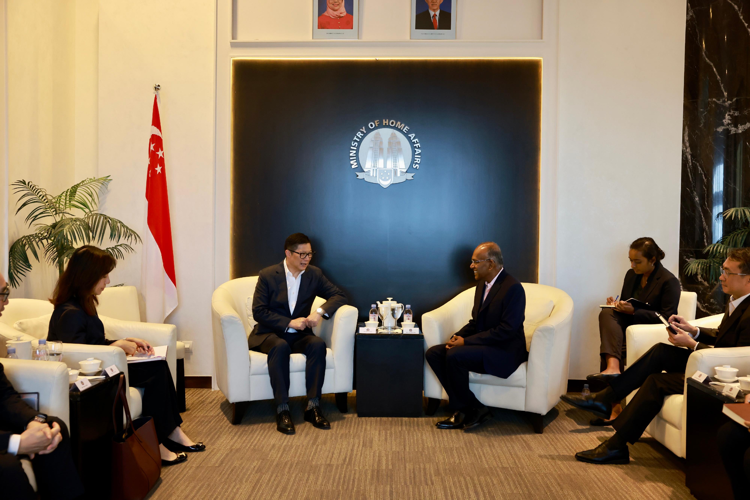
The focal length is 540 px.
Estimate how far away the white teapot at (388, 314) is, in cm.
440.2
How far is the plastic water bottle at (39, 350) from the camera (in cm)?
264.1
